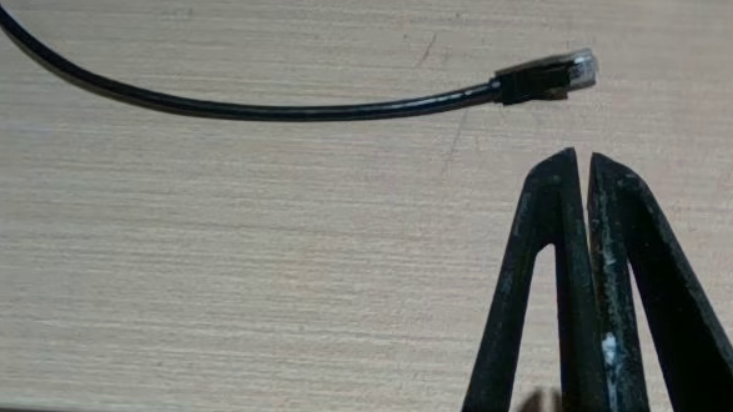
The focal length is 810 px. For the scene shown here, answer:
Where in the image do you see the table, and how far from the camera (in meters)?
[89, 277], 0.304 meters

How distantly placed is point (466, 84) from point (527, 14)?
2.32 inches

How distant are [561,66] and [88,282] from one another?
0.201 metres

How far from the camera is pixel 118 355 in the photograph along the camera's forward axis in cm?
28.2

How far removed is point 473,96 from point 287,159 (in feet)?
0.263

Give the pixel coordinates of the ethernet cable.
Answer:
(548, 79)

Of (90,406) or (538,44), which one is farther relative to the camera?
(538,44)

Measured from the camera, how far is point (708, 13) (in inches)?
14.69

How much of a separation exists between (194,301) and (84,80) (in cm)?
13.5

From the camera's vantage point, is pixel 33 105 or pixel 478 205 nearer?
pixel 478 205

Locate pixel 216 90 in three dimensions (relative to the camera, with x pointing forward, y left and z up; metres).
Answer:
(0.367, 0.062, 0.050)

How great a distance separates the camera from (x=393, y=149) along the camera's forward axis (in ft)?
1.086

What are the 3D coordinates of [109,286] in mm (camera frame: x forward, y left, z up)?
(301, 86, -28)

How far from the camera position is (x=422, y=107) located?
34.0 cm

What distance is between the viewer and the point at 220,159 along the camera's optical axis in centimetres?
33.7

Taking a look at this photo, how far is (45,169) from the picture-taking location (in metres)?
0.344

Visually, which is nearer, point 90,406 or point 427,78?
point 90,406

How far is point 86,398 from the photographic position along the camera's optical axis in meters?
0.274

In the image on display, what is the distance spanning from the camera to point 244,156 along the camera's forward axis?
0.336 metres
